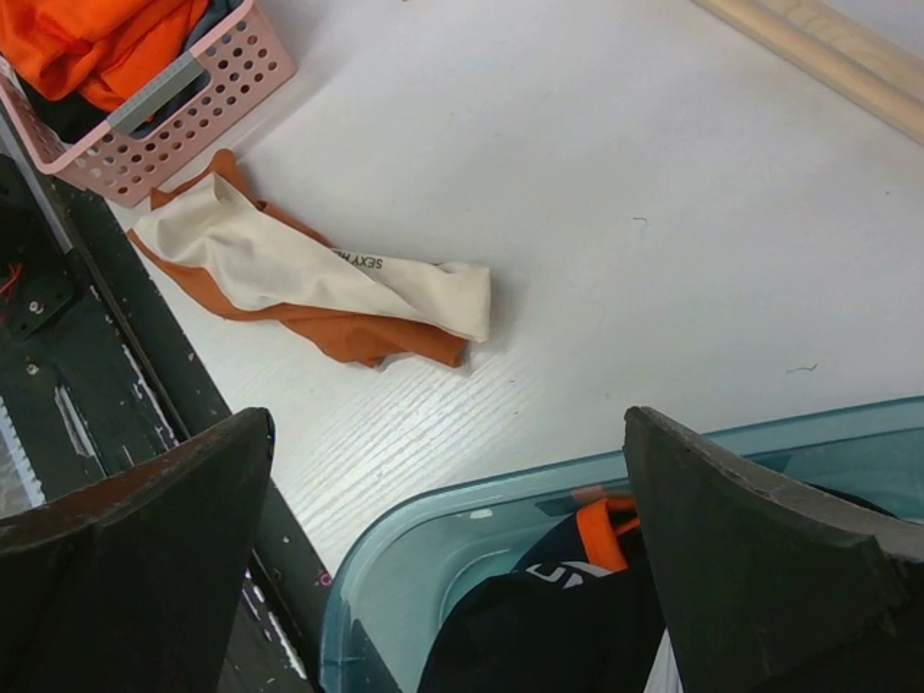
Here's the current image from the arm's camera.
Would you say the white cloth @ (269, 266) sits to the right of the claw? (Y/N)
N.
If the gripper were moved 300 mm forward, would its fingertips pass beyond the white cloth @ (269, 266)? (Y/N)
Y.
